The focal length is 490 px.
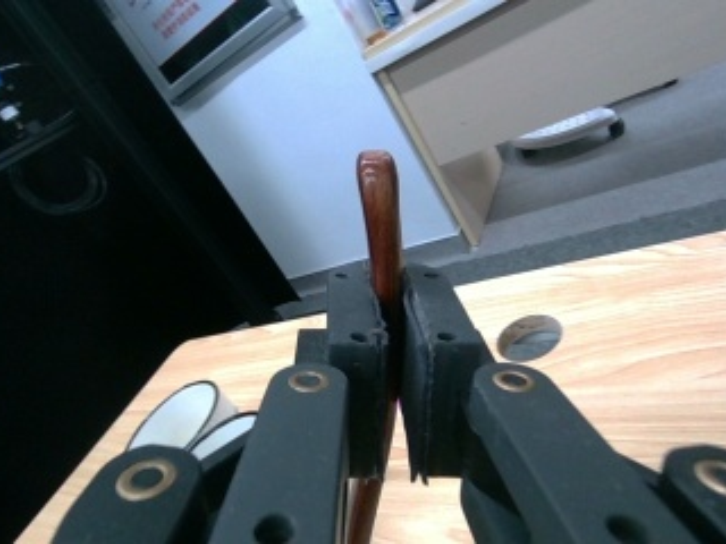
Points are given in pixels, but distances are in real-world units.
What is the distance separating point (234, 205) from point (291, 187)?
0.260 metres

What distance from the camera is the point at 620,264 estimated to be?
39.1 cm

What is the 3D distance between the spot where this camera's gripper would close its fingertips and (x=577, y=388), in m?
0.257

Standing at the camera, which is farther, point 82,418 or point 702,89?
point 702,89

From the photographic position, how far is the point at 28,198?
1365 mm

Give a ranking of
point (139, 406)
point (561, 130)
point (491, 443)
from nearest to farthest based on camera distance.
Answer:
point (491, 443) < point (139, 406) < point (561, 130)

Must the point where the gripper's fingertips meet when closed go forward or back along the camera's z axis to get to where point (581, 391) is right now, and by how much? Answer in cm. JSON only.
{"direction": "forward", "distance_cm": 20.6}

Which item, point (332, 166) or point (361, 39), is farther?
point (332, 166)

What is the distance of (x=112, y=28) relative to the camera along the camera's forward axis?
4.451 ft

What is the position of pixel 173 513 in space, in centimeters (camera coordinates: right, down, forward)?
(-1.9, 2.4, 4.9)

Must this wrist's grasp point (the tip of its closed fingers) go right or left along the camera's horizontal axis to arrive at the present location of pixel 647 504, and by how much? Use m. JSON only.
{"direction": "right", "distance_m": 0.025}

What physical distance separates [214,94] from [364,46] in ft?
1.795

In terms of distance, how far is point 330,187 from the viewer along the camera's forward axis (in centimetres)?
172.8

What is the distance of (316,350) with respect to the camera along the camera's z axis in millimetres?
90

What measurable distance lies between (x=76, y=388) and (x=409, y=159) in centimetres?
121.8

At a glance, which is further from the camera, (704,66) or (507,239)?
(507,239)

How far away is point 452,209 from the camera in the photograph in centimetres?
164.9

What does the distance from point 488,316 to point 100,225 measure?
1.460m

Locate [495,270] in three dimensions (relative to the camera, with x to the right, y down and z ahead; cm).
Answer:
(40.1, -0.4, 151.8)

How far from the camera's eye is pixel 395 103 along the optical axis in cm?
147.5

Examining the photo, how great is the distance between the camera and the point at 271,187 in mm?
1794

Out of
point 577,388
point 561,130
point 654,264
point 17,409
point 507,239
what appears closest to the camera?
point 577,388

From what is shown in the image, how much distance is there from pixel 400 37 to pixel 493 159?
76.7 centimetres

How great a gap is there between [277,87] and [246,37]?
172 millimetres

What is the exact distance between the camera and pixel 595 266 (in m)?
0.404

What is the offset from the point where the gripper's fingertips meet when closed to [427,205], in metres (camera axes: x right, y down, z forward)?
(0.211, -0.232, 1.554)

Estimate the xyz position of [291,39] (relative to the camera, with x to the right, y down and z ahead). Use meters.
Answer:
(-0.214, -0.694, 1.455)
